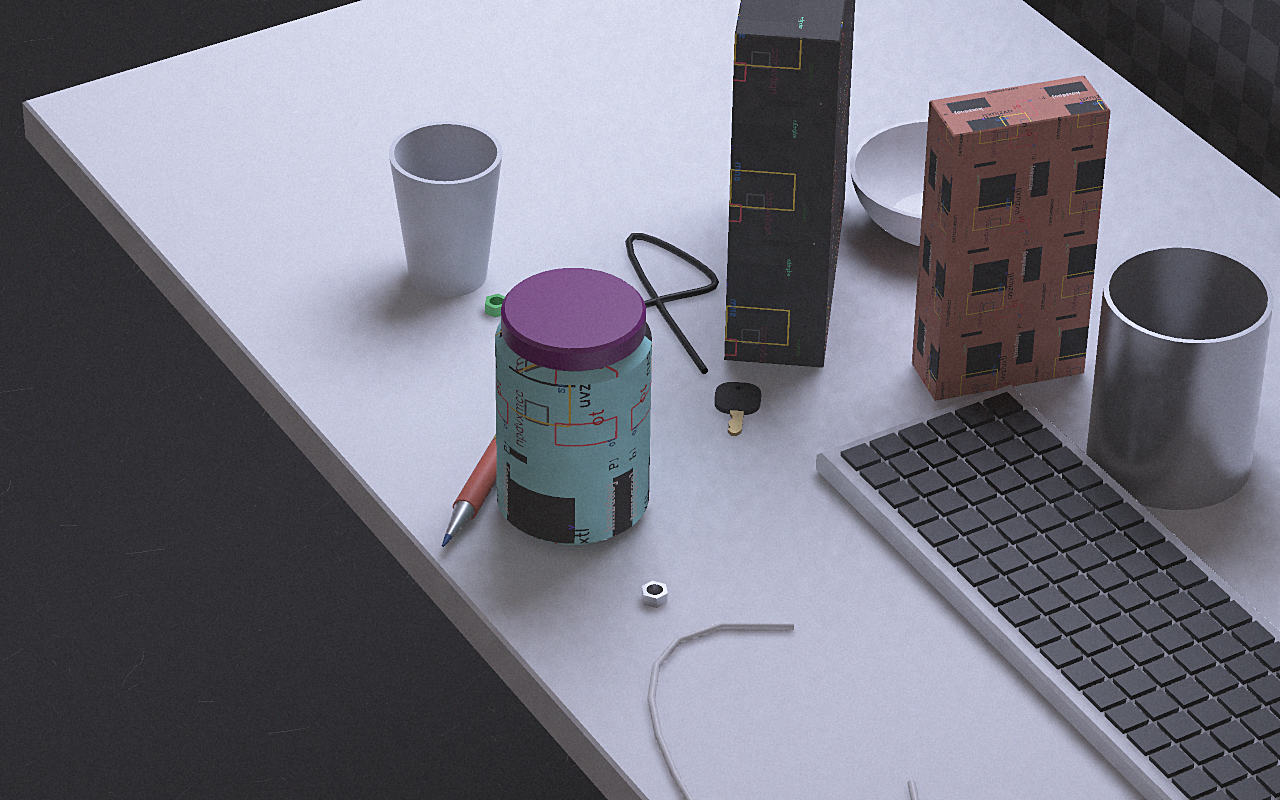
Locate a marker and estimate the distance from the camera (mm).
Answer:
(473,492), 2161 mm

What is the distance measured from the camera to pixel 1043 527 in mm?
2138

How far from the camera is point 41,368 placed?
11.360 ft

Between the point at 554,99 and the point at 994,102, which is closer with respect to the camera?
the point at 994,102

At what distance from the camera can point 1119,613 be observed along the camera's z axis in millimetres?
2084

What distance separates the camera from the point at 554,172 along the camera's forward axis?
7.987 ft

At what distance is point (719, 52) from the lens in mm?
2546

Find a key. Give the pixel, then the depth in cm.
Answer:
(737,402), 224.6 cm

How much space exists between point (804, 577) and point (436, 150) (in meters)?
0.374

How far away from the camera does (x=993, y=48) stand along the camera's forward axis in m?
2.554

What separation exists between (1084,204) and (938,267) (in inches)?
3.45

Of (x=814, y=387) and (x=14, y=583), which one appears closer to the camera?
(x=814, y=387)

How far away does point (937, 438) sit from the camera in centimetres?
220.0

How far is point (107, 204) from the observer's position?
7.914ft

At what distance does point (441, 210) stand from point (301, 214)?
144 mm

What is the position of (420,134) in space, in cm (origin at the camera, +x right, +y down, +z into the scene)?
(-12.8, -15.4, 231.7)

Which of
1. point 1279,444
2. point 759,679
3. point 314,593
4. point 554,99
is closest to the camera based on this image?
point 759,679

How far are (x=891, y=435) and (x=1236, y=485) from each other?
0.191m

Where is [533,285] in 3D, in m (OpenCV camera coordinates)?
(-0.056, -0.061, 2.111)
